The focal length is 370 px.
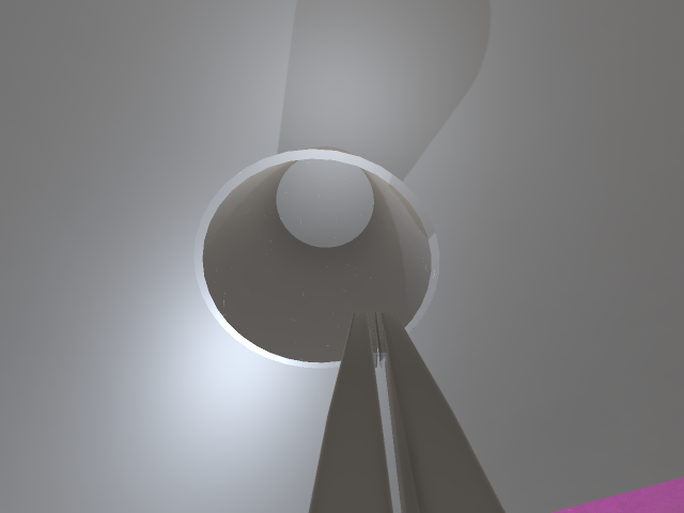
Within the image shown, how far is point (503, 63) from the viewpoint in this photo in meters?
0.187

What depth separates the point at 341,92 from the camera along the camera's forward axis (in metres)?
0.192

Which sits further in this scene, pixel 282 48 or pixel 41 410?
pixel 41 410

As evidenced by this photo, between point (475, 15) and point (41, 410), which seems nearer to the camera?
point (475, 15)

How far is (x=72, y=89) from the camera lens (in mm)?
190

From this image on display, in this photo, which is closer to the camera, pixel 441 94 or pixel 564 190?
pixel 441 94

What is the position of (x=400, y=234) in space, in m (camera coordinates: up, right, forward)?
(0.010, 0.026, 0.169)

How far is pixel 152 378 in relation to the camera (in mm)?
273

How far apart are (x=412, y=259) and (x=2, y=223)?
0.790 ft

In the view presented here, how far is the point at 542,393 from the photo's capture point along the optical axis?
0.283 metres

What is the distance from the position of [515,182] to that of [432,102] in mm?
67

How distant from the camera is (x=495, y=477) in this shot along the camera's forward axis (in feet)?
1.066

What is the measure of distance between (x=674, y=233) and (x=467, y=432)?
0.657 feet

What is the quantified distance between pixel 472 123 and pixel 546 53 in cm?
4.6

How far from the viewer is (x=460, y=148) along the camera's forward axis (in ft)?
0.672

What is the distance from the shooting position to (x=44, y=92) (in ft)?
0.627

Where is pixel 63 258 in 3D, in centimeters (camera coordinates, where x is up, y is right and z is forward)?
(-0.1, -17.3, 23.1)
